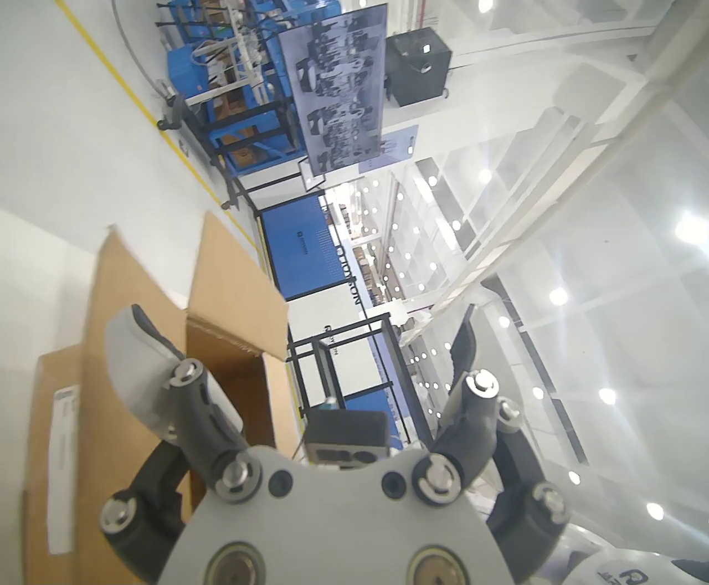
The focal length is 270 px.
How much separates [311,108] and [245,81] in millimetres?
681

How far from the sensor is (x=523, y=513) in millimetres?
61

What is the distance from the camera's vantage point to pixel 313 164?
282.0cm

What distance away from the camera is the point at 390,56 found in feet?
9.738

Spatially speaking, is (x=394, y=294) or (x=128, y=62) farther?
(x=394, y=294)

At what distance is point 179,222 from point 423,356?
572.5 centimetres

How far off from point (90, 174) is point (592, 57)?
525.1 centimetres

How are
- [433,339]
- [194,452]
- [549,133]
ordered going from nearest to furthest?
1. [194,452]
2. [549,133]
3. [433,339]

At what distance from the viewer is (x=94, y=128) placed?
1.231 m

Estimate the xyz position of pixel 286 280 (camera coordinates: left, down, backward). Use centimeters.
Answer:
(68.9, -21.8, -349.9)

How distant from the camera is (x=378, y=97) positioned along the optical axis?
2.347m

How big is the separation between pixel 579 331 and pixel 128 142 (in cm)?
581.5

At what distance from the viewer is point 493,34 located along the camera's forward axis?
10.933ft

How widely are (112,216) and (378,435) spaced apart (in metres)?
1.580

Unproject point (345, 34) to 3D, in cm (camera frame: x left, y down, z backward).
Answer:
(-4.7, -192.6, -183.4)

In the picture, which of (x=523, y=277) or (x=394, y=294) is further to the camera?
(x=394, y=294)

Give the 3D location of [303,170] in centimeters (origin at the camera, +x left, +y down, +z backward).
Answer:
(41.9, -151.1, -313.4)

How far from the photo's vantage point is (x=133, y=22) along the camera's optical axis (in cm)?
187.6

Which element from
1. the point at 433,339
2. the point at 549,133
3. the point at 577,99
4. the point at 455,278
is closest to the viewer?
the point at 577,99

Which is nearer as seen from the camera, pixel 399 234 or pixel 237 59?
pixel 237 59

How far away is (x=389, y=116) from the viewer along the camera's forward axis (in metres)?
3.293

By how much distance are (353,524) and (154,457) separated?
0.221ft

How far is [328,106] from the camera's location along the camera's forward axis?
90.48 inches
